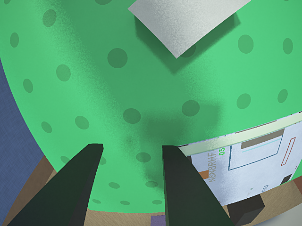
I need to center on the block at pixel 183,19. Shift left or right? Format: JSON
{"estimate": "right"}
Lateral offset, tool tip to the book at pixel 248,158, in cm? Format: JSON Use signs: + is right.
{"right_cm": 12.5}
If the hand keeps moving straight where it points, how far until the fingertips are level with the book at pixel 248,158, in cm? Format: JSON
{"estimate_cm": 4.5}
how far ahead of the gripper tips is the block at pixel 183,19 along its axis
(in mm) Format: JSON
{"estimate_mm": 38}
